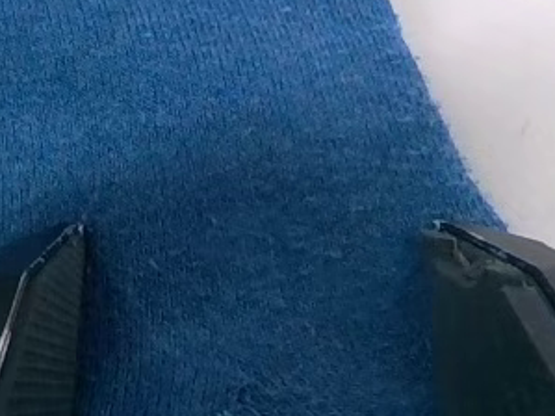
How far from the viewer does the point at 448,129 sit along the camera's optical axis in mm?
114

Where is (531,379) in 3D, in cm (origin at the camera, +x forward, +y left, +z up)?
(7.2, -2.4, -1.6)

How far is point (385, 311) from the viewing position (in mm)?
102

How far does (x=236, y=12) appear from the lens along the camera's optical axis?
0.112m

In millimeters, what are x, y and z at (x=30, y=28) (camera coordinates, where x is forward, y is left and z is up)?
(102, 36, 26)

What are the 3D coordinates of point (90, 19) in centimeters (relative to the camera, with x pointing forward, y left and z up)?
(10.5, 2.8, 2.8)

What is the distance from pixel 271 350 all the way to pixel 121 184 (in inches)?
1.17

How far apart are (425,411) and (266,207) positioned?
33mm

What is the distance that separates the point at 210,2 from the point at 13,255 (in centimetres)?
5.1

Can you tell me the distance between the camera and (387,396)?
0.318 ft

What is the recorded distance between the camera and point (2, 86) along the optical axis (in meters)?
0.100

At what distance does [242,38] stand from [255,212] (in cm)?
2.8

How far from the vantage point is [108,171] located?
0.098 metres

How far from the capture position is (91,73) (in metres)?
0.103

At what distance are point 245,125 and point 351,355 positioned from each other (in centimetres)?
3.5

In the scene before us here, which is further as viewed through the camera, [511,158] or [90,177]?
[511,158]

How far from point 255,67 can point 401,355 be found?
4.6cm

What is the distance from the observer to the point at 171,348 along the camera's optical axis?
0.306 feet

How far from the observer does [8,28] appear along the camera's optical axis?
10.2 centimetres
